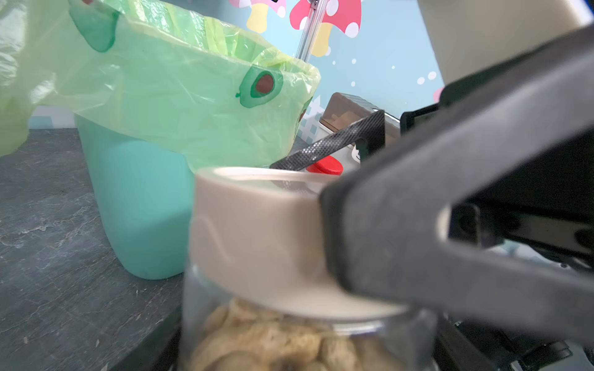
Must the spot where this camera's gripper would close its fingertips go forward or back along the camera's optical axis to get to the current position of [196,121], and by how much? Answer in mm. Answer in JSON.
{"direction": "forward", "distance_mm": 57}

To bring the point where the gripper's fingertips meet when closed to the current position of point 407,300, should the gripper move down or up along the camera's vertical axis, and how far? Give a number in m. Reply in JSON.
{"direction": "up", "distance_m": 0.029}

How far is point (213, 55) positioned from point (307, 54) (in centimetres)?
74.7

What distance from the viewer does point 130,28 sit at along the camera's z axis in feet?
0.35

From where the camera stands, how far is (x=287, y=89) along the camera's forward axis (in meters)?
0.19

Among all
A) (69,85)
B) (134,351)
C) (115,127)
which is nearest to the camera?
(134,351)

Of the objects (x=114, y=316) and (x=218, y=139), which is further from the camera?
(x=114, y=316)

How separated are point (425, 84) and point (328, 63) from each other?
330 millimetres

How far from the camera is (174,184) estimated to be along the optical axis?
17.6 centimetres

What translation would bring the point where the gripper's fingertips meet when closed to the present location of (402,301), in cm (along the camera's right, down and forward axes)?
(1.9, -2.9, -5.6)

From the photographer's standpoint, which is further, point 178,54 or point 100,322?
point 100,322

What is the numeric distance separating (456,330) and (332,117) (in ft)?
1.81

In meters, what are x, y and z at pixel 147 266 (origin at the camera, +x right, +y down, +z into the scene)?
(-0.171, 0.091, 0.233)

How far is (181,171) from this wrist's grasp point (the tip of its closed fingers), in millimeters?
136

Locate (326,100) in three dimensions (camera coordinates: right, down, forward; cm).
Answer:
(10.1, -28.0, 77.7)

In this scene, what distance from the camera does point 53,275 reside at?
0.739 ft

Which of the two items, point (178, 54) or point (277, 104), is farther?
point (277, 104)

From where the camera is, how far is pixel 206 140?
16.6cm

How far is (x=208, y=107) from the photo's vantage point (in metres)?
0.15

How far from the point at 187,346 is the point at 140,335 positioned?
0.742ft

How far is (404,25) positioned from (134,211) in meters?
0.75

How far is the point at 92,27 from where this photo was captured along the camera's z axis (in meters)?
0.10

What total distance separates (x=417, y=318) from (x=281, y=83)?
17.6 cm

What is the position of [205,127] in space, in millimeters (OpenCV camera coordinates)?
(-72, -38, 159)

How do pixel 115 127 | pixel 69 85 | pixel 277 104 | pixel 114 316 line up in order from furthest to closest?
pixel 114 316 > pixel 277 104 > pixel 115 127 > pixel 69 85

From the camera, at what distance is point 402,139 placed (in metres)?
0.04

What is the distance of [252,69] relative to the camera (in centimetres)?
15.5
